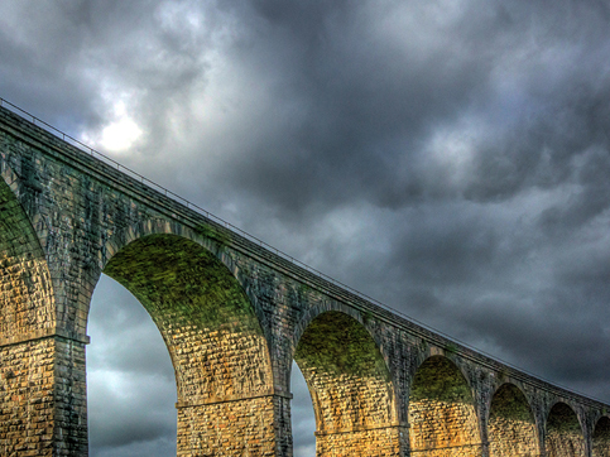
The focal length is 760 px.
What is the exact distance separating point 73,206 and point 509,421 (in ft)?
127

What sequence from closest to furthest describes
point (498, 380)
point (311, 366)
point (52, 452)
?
point (52, 452) < point (311, 366) < point (498, 380)

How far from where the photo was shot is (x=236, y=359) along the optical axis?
28.6m

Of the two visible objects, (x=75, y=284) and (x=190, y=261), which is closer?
(x=75, y=284)

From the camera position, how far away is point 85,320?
2110cm

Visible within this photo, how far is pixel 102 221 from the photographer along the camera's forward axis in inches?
886

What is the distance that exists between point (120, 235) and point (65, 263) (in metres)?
2.50

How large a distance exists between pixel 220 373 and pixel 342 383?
10.3 meters

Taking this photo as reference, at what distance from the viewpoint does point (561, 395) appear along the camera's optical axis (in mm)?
55383

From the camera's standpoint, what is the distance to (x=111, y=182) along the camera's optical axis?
23.1 m

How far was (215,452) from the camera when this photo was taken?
2879 centimetres

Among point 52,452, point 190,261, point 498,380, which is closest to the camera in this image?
point 52,452

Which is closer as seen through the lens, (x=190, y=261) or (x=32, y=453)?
(x=32, y=453)

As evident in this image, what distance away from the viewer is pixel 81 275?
69.9 ft

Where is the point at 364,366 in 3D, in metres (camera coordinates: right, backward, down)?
(2.86, -36.79, 6.64)

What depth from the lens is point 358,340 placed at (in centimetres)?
3582

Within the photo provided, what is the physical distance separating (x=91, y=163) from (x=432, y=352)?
2376cm

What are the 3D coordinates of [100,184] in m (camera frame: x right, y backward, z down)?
(-6.14, -22.77, -1.31)

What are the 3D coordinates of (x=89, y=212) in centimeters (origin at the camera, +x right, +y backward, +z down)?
(-628, -2211, -46)

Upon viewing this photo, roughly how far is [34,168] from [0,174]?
1.26 meters

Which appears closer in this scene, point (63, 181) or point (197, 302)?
point (63, 181)

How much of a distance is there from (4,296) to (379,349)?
1921 centimetres

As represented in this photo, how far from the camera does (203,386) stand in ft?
96.8
